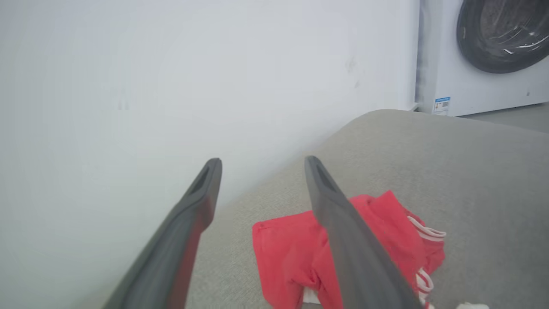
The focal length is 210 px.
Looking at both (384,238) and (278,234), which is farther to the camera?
(278,234)

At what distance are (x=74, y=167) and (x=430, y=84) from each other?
1469 mm

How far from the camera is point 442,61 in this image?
3.361 ft

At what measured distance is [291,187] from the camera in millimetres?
443

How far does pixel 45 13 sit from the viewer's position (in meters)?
0.323

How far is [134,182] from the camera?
1.542 ft

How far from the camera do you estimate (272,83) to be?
60.7cm

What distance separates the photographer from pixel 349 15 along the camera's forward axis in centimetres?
71.4

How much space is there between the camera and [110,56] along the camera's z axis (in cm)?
39.0

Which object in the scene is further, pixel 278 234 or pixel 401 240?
pixel 278 234

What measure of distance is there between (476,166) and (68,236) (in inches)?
32.29

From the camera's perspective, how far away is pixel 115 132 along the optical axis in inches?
16.80

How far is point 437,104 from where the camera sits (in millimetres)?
1122

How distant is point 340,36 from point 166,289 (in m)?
0.831

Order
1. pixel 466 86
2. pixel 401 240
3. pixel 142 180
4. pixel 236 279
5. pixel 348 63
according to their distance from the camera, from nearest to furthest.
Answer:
1. pixel 401 240
2. pixel 236 279
3. pixel 142 180
4. pixel 348 63
5. pixel 466 86

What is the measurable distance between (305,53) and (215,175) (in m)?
0.647

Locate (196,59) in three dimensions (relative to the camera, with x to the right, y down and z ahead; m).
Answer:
(-0.171, -0.207, 0.478)

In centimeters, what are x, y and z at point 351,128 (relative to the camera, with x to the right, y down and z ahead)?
(23.8, -6.2, 62.2)

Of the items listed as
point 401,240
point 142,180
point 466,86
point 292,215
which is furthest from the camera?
point 466,86

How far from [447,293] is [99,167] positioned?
0.604 meters

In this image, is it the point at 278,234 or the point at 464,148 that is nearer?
the point at 278,234

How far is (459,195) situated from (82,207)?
706 millimetres

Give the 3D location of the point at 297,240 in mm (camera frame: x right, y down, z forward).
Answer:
(38, 133, 306)
